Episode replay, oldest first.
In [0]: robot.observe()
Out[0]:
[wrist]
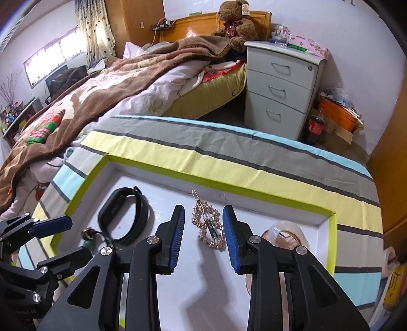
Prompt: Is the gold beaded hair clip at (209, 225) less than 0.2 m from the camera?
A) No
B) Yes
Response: B)

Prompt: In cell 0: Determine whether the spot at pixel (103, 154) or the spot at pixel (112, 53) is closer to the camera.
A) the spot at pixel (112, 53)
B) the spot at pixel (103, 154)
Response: B)

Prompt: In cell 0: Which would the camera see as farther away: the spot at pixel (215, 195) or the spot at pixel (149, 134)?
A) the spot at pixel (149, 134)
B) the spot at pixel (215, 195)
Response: A)

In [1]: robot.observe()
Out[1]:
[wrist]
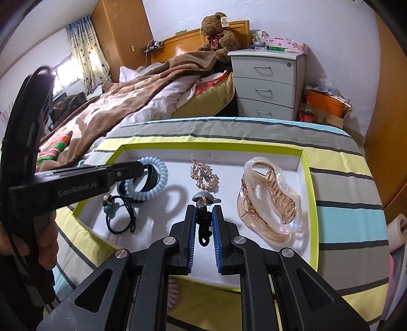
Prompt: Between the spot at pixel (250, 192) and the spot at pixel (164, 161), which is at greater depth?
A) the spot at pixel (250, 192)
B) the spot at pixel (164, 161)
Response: B)

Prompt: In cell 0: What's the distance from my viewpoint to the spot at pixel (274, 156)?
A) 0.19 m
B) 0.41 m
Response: A)

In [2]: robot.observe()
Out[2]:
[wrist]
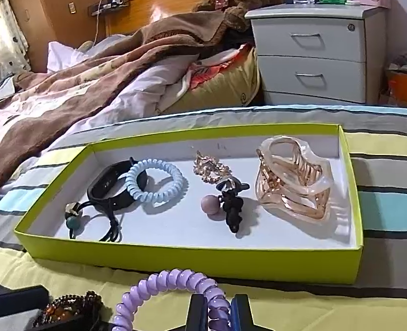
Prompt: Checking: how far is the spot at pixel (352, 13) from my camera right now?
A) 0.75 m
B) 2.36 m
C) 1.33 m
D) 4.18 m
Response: A)

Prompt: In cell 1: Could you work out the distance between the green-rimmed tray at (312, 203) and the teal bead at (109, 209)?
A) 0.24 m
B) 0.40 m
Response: A)

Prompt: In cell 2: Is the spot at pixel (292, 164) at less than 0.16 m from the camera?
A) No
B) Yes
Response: A)

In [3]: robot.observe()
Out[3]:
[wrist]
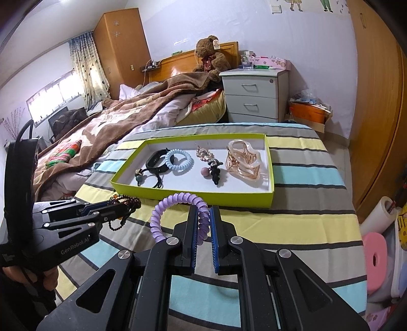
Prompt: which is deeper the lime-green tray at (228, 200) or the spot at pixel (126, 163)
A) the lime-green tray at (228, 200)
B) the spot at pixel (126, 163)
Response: B)

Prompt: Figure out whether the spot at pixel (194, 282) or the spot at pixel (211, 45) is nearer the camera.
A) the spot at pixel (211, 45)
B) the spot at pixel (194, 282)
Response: B)

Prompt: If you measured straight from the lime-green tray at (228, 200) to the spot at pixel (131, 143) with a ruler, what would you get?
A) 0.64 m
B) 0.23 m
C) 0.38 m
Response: C)

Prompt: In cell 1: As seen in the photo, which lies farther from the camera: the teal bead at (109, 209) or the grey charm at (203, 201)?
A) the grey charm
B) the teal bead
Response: B)

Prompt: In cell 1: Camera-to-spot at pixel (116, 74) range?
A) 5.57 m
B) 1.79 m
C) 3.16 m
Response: B)

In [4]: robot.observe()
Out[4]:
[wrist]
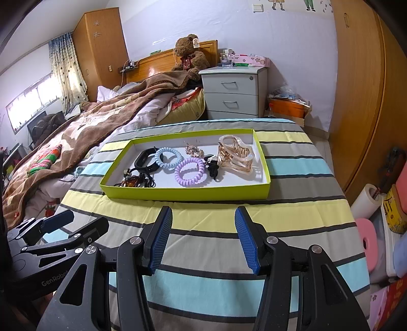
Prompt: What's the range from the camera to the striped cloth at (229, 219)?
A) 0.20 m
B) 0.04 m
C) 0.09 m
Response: A)

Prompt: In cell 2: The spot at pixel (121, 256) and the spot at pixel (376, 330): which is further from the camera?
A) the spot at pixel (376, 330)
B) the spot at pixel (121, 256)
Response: B)

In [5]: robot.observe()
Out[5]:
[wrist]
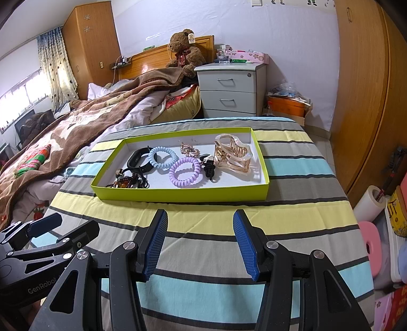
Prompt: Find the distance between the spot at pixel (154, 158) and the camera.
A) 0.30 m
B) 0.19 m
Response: A)

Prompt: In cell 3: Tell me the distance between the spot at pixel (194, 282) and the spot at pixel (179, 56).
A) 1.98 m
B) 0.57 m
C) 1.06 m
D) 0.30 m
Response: A)

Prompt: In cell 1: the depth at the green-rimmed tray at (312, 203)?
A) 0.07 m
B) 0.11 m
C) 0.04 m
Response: B)

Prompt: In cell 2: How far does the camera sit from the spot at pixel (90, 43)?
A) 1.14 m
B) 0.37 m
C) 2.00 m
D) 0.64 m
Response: C)

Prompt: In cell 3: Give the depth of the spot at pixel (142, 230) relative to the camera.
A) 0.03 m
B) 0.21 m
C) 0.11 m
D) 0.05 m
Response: B)

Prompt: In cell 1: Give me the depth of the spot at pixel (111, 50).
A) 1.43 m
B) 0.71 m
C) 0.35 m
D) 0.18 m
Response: A)

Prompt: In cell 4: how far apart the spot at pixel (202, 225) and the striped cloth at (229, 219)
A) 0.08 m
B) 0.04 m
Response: B)

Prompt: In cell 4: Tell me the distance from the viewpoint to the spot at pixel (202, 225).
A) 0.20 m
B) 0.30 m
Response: A)

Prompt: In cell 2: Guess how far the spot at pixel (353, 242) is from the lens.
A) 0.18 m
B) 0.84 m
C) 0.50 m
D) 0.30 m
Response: A)

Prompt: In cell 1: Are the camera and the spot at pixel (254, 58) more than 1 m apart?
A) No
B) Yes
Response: A)

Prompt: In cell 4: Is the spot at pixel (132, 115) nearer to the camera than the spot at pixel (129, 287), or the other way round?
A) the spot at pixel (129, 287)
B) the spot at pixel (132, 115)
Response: A)

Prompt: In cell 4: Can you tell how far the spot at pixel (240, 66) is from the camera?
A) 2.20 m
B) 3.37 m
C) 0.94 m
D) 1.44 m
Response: C)

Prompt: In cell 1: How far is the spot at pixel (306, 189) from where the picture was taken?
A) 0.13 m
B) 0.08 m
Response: A)

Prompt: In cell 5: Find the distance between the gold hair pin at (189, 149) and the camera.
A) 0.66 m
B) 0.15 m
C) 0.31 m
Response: C)

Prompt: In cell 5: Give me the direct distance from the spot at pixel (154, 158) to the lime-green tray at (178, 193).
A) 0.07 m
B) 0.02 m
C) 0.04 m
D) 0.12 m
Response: D)

